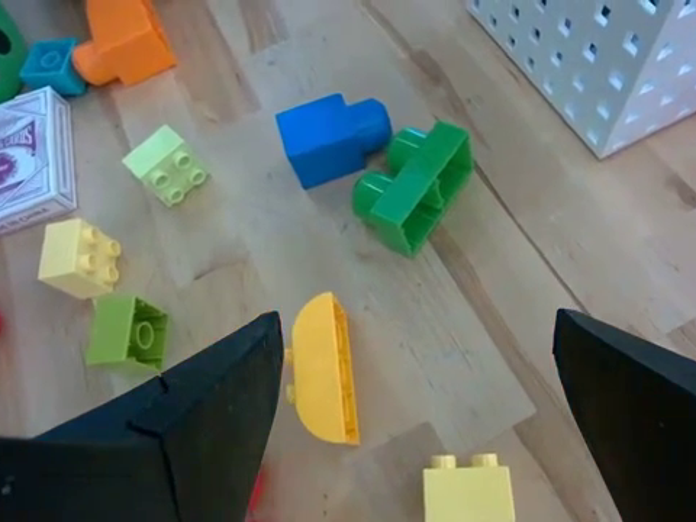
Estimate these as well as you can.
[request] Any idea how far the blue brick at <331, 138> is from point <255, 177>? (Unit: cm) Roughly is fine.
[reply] 6
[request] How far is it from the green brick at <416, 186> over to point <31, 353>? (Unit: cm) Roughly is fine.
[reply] 22
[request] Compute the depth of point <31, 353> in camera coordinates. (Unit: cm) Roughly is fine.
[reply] 27
